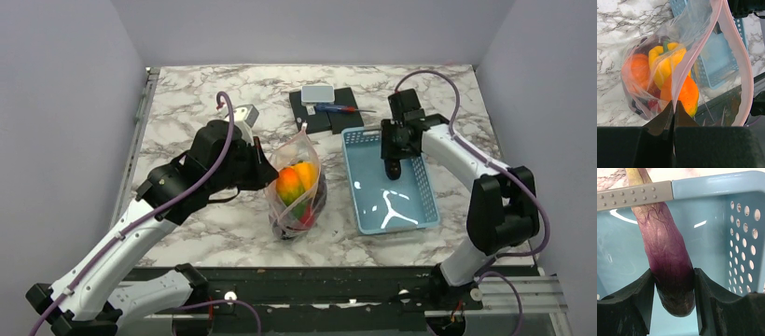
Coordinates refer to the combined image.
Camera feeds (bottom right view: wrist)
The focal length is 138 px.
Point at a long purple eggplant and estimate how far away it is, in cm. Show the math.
Location: (664, 248)
Opposite edges: (649, 264), (687, 252)
Apparent span = sqrt((687 - 649)**2 + (264 - 252)**2) = 40 px
Actual span ~ 3.4 cm
Depth = focal length * actual span / apparent span = 138 * 3.4 / 40 = 11.7 cm
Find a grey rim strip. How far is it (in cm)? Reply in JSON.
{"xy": [618, 199], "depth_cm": 9.8}
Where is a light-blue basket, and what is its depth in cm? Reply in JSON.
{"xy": [751, 238], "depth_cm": 14.4}
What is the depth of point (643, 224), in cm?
10.4
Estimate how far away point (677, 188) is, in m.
0.104
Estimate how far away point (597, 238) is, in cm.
20.7
